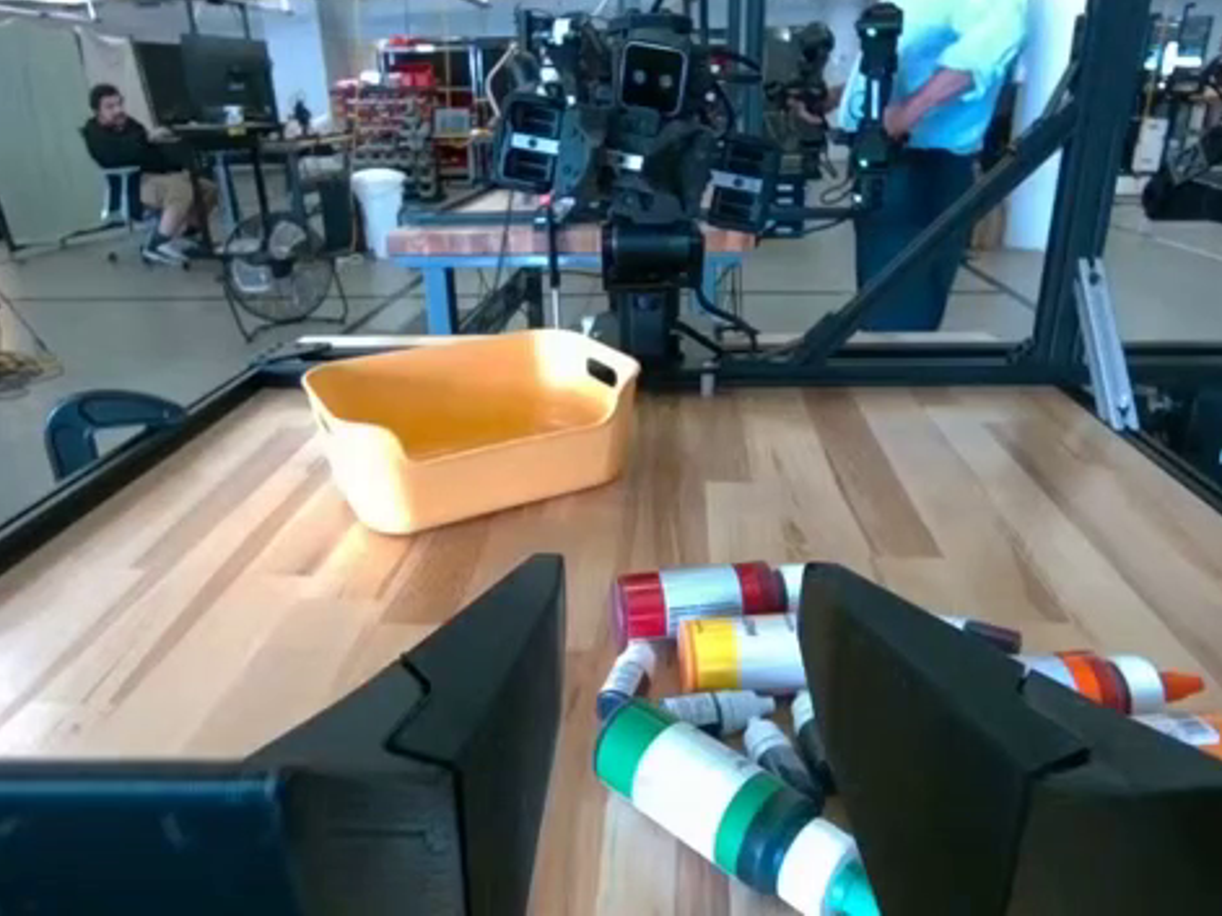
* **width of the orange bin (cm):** 19.4
